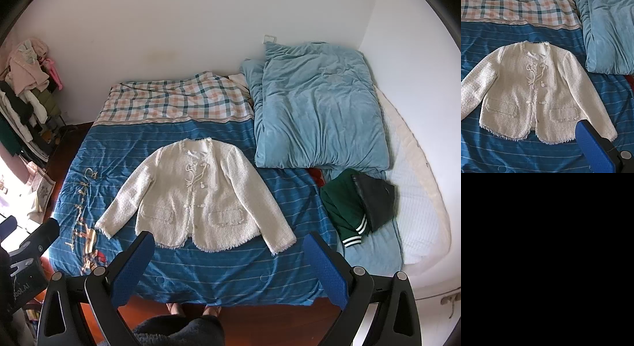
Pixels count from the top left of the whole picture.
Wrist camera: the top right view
(1) Okay, the rumpled light-blue duvet at (631, 25) versus the bed at (480, 160): which one's closer to the camera?
Solution: the bed
(2) How far from the camera would you say the checked blanket at (507, 4) is? (in m)
Solution: 1.092 meters
(3) How far is the spot at pixel (573, 102) from me, looking through this camera? (in m)
Solution: 0.847 meters
(4) Am I right that the spot at pixel (592, 57) is closer to the camera than the spot at pixel (604, 133), or not?
Solution: no
(5) Which object lies further away from the lens, the spot at pixel (480, 106) or the spot at pixel (613, 72)?
Solution: the spot at pixel (613, 72)
(6) Is the gap between the camera and the spot at pixel (483, 131) smaller than 1 meter?
Solution: yes
(7) From where this photo was taken, how far away is the spot at pixel (513, 89)? (in m)
Solution: 0.805 meters
